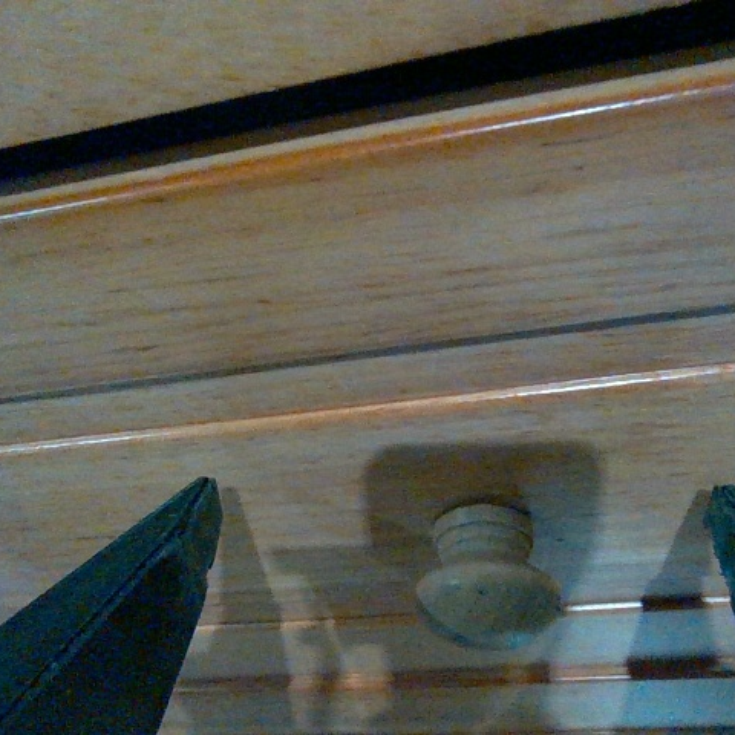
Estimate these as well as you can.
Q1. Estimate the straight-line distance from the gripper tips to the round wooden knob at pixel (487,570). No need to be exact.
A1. 11 mm

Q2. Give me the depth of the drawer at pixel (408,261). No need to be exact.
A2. 76 mm

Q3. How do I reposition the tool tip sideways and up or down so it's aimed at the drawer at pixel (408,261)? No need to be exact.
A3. left: 9 mm, then up: 44 mm

